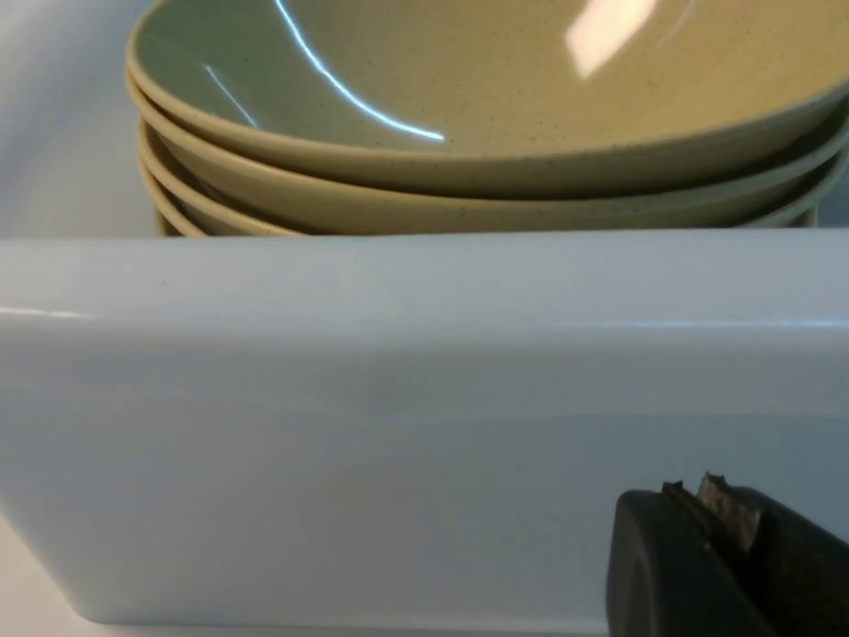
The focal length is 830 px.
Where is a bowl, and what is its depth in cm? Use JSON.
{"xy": [463, 98], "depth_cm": 34.1}
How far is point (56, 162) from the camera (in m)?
0.271
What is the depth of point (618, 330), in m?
0.125
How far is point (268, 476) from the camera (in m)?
0.179
